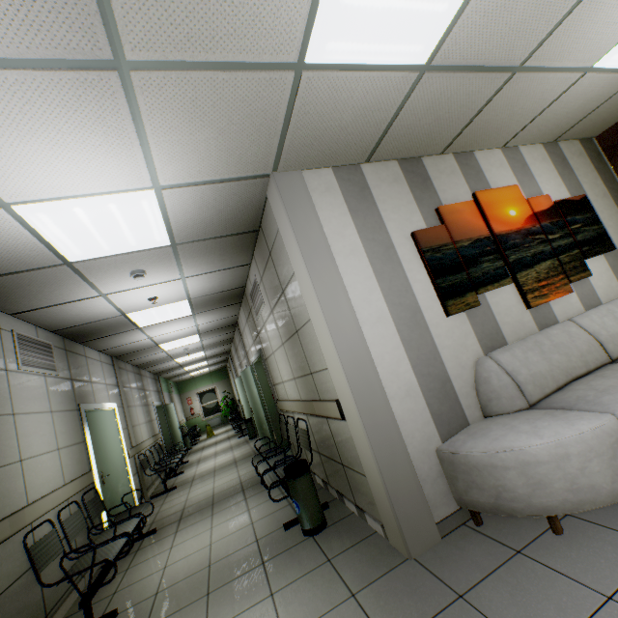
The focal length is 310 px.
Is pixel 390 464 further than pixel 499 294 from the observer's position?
No

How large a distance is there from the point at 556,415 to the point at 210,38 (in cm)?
321

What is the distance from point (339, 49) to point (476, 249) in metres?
2.24

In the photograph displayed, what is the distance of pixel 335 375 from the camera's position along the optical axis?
264cm

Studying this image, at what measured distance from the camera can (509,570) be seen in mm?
1868

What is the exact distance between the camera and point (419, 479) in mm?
2445

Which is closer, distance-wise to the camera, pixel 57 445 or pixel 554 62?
pixel 554 62

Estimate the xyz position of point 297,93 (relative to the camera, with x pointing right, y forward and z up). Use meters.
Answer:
(-0.08, 2.10, 1.47)

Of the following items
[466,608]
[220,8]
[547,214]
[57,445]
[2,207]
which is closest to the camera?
[220,8]

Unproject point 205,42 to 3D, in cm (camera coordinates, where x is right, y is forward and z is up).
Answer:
(-54, 162, 139)

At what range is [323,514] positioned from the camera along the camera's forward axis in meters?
3.15

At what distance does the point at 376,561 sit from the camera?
7.70 ft

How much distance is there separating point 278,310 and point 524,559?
3.09m

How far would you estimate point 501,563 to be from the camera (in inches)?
76.2

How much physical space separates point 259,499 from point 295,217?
13.2 ft

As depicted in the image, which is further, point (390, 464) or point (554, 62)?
point (554, 62)

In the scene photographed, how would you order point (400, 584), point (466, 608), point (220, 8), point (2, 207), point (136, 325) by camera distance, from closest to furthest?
point (220, 8) < point (466, 608) < point (400, 584) < point (2, 207) < point (136, 325)

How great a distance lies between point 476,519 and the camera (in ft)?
7.69

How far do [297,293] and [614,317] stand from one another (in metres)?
3.39

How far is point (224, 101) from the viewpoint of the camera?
77.9 inches

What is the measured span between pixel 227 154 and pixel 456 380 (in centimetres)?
273

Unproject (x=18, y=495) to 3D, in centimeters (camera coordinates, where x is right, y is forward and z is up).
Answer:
(-285, 303, -183)

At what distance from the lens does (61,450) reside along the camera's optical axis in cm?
401
